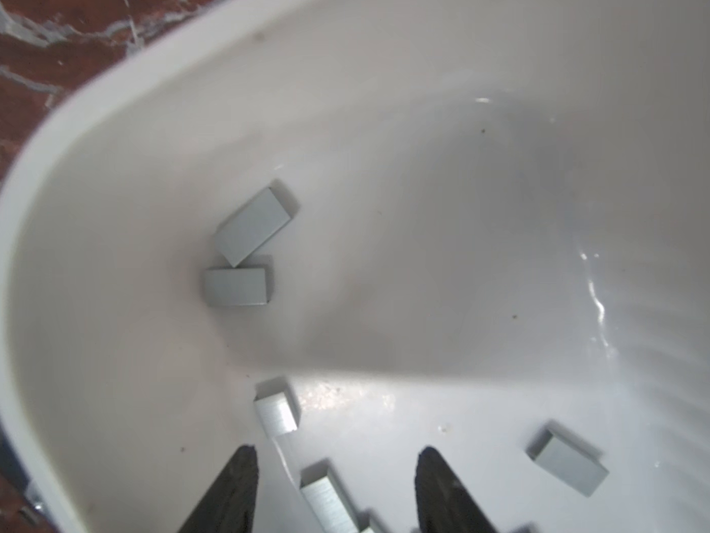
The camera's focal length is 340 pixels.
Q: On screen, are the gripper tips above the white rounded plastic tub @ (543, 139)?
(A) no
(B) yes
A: (A)
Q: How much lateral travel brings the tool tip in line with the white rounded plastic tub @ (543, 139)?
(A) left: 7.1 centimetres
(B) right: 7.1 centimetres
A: (B)
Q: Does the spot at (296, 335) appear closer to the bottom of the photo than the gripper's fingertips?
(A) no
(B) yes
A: (A)
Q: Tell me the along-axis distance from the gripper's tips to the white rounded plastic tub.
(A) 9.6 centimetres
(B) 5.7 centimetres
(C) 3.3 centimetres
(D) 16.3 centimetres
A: (B)
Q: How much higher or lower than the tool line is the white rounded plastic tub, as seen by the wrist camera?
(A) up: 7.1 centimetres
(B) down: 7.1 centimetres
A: (A)
